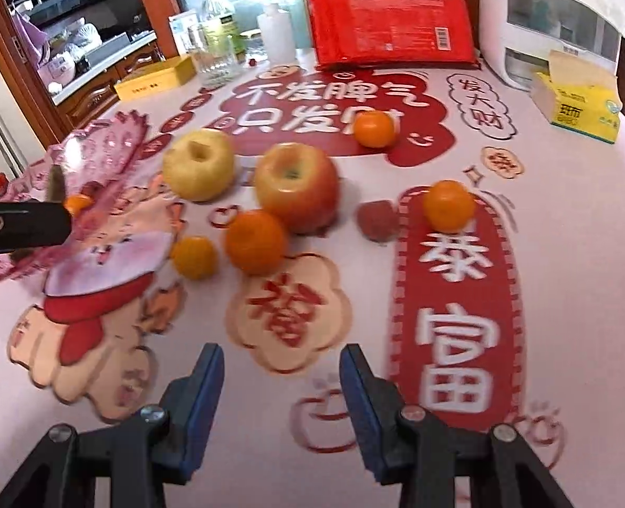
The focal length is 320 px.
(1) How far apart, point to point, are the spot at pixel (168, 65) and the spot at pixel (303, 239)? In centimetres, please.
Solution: 56.8
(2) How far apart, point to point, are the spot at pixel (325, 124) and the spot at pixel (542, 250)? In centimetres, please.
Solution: 27.0
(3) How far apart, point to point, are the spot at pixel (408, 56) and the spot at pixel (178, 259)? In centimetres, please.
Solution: 47.5
